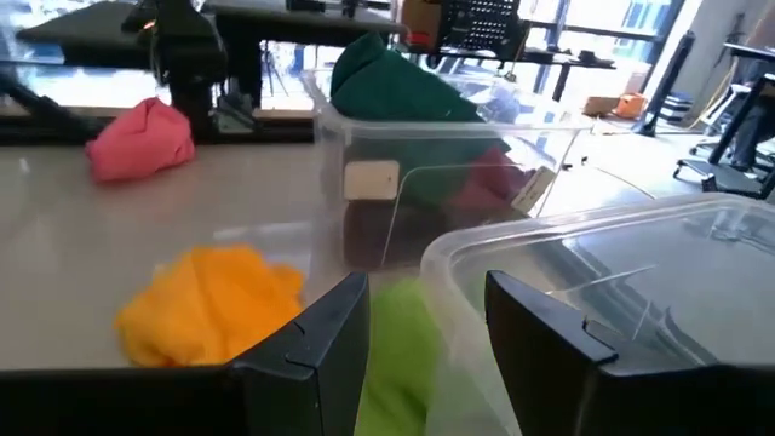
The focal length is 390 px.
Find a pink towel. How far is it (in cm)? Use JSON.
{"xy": [143, 144], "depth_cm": 46.8}
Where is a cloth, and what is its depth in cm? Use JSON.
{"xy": [219, 300], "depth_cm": 26.0}
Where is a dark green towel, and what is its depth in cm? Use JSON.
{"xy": [383, 90], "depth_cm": 35.3}
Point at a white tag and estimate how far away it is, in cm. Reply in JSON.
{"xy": [369, 175], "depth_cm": 32.9}
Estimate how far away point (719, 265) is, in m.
0.255
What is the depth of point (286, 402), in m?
0.045
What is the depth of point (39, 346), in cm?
27.8
